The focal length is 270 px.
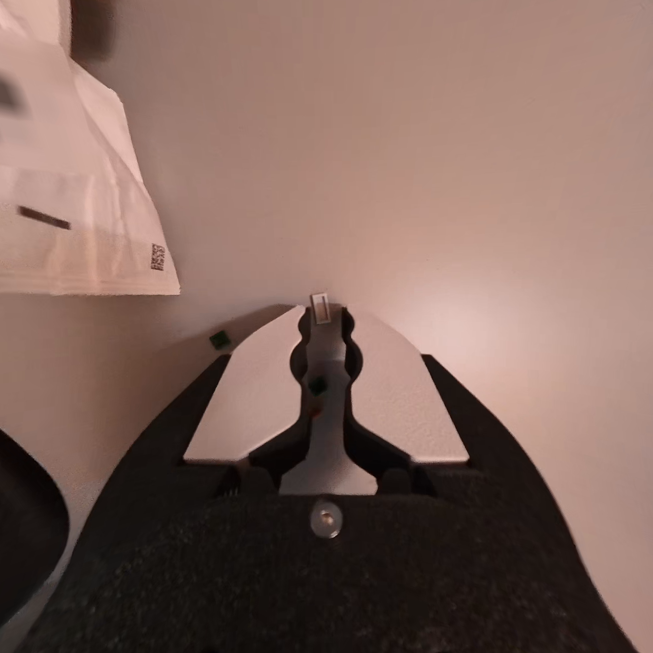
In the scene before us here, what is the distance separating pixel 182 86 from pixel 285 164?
0.209ft

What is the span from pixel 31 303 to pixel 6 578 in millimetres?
132

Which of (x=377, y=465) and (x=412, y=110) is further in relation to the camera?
(x=412, y=110)

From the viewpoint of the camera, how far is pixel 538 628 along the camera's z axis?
38 mm

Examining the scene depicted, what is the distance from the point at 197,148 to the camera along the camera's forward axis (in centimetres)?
14.3

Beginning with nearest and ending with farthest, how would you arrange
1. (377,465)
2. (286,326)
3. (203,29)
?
1. (377,465)
2. (286,326)
3. (203,29)

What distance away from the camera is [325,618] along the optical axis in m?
0.039

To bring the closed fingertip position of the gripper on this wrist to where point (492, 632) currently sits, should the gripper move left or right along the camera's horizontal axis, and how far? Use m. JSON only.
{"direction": "right", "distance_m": 0.023}

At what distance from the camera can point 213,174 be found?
144 millimetres

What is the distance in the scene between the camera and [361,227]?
0.149m

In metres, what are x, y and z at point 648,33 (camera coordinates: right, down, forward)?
(0.179, -0.162, 0.152)

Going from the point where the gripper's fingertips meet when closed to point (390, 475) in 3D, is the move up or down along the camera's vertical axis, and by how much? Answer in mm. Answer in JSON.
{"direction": "down", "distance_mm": 41}

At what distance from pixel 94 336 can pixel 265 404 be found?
0.127 m

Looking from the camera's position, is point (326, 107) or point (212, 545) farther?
point (326, 107)

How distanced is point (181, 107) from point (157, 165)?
32mm

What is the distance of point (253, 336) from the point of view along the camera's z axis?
0.104m

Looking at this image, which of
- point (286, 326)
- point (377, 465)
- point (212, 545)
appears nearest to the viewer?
point (212, 545)

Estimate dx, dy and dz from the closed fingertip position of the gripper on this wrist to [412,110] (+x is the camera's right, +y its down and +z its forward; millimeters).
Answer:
(46, -108, 4)

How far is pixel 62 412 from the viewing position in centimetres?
14.5

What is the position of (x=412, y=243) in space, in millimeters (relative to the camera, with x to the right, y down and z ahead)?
(47, -46, 151)

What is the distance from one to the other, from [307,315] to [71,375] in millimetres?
132

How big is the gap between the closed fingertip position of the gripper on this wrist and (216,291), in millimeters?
60

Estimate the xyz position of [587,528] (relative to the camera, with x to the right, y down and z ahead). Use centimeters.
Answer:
(15.8, 12.2, 16.6)

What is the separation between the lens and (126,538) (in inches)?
1.98

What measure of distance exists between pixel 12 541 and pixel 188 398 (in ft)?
0.484

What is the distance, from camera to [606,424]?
6.41 inches
